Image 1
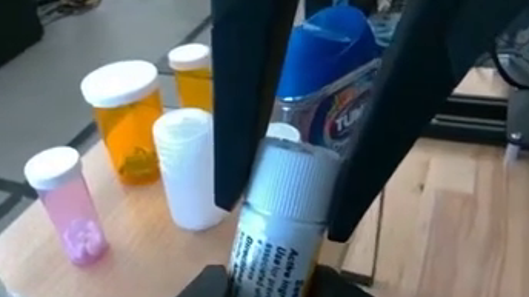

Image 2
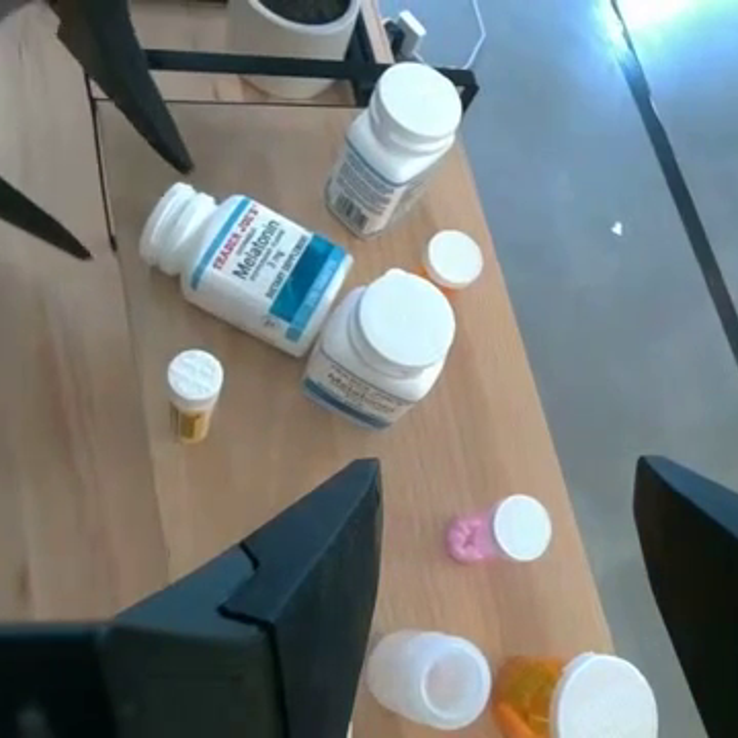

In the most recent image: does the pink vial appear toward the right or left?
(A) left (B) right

B

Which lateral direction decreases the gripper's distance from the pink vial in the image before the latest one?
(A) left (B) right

A

